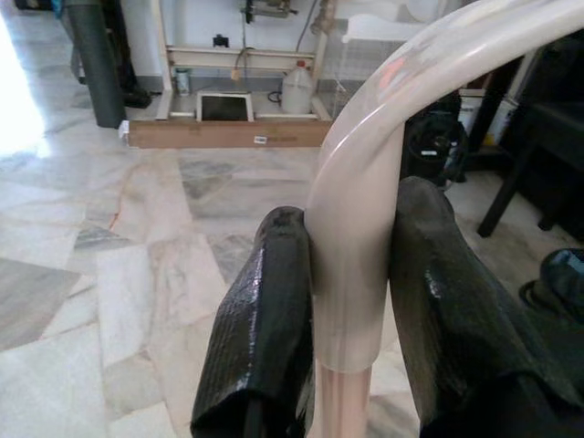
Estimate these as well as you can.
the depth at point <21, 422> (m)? 0.699 m
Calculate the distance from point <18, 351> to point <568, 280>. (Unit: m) 1.184 m
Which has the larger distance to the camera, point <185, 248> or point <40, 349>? point <185, 248>
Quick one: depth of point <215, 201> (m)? 1.266 m
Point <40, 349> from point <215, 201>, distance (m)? 0.641 m
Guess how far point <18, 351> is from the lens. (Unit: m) 0.804 m
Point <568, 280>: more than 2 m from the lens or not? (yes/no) no
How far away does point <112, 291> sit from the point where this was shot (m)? 0.940 m
